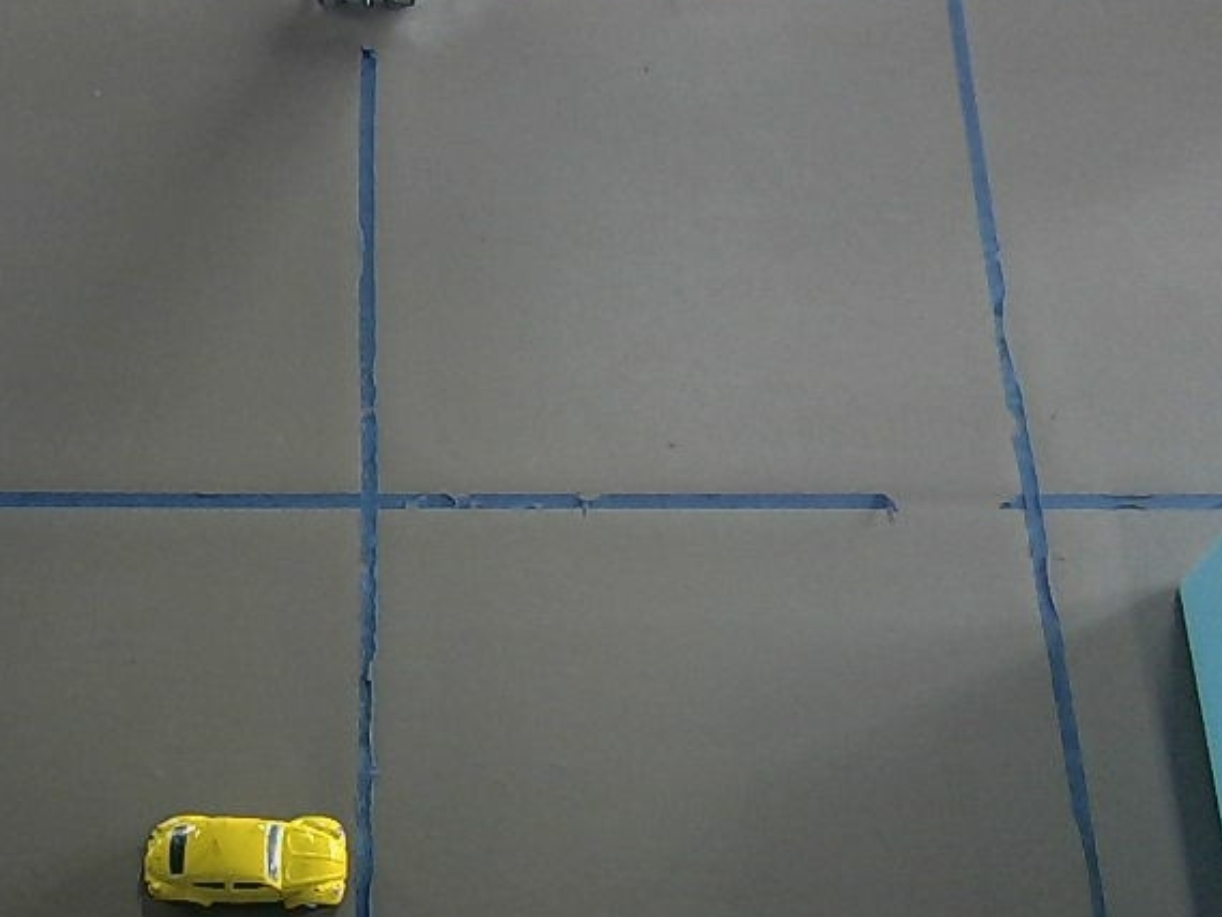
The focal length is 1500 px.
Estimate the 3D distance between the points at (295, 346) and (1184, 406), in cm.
55.1
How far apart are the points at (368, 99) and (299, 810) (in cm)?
49.6
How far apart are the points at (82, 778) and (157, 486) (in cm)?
18.5
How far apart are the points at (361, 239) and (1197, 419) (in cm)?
53.2
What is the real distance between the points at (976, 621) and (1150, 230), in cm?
31.6
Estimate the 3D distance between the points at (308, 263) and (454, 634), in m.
0.272
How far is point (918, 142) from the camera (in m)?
0.993
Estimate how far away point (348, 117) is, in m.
0.996
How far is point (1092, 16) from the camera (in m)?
1.032
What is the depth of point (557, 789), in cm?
83.3
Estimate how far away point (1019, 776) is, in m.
0.842
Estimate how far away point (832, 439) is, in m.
0.918
